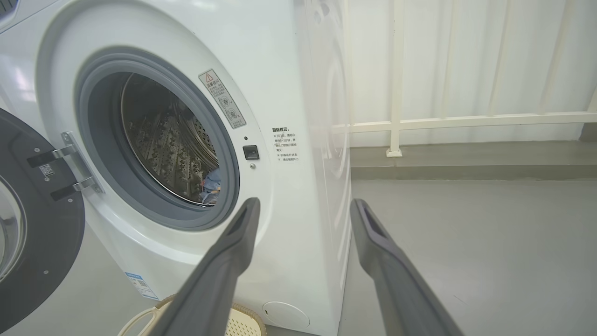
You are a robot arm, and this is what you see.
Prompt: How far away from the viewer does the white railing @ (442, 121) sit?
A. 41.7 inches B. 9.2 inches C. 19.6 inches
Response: A. 41.7 inches

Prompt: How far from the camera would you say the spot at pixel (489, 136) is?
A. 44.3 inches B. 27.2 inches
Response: A. 44.3 inches

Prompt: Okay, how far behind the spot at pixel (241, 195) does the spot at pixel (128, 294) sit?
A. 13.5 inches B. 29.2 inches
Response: A. 13.5 inches

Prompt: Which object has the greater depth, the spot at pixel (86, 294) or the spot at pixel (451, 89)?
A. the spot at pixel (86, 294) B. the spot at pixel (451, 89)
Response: B. the spot at pixel (451, 89)

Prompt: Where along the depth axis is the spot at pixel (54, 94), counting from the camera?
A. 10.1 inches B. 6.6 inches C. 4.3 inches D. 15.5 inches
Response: D. 15.5 inches

